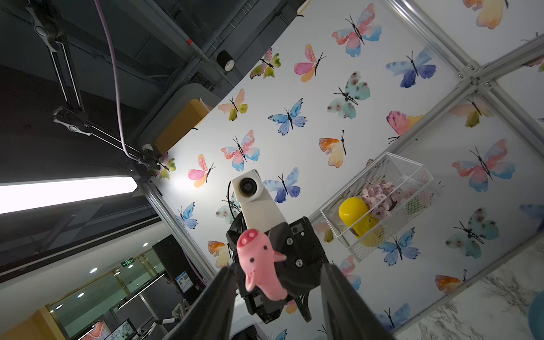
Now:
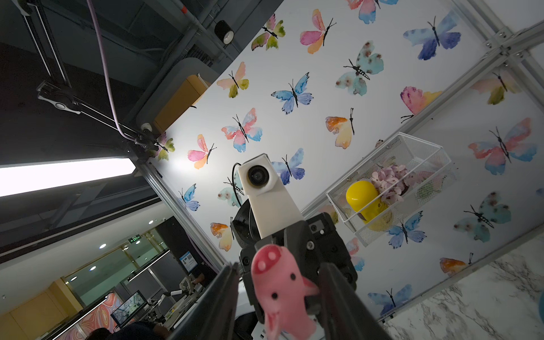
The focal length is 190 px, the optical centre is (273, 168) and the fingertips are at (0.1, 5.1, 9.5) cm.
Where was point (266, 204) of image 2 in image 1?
[255, 210]
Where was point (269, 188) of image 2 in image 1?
[256, 196]
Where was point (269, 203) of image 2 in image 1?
[257, 210]
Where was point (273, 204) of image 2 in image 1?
[260, 211]
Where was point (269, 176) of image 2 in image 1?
[257, 186]
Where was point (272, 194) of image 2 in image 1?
[260, 202]
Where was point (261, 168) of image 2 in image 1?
[250, 180]
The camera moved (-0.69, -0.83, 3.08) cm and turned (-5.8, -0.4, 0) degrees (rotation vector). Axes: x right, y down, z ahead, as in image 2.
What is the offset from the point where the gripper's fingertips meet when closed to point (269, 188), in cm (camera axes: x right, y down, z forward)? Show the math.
Same point in image 1: (256, 196)
Lens distortion: small, but non-square pixels can throw off triangulation
Estimated depth ≈ 17.1 cm
Right of the camera ≈ -0.4 cm
Down from the camera ≈ 1.6 cm
Offset = (right, down, depth) − fingertips = (-0.4, 1.6, 17.1) − (0.1, 5.1, 9.5) = (-0.5, -3.5, 7.6) cm
Between the fingers? no
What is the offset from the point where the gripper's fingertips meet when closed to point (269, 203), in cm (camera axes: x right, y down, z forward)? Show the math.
Same point in image 1: (257, 210)
Lens distortion: small, but non-square pixels can throw off triangulation
Estimated depth ≈ 17.3 cm
Right of the camera ≈ -0.3 cm
Down from the camera ≈ 2.9 cm
Offset = (right, down, depth) − fingertips = (-0.3, 2.9, 17.3) − (0.1, 5.1, 9.5) = (-0.4, -2.2, 7.8) cm
Between the fingers? no
